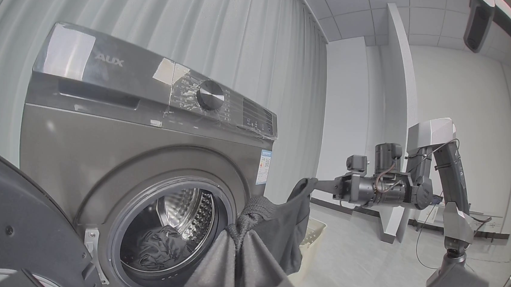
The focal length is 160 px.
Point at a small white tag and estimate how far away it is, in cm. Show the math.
Pixel: (266, 155)
Edges: (260, 184), (267, 150)
Size in the image = sqrt((267 - 260)^2 + (184 - 150)^2) = 35 px
Physical size: about 11.4 cm
Depth = focal length * physical size / size in the image = 160 * 11.4 / 35 = 52.1 cm
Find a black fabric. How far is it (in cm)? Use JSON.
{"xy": [159, 248], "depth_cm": 38.5}
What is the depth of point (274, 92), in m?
1.320
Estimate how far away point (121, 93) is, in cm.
18.9
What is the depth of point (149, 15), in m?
0.579
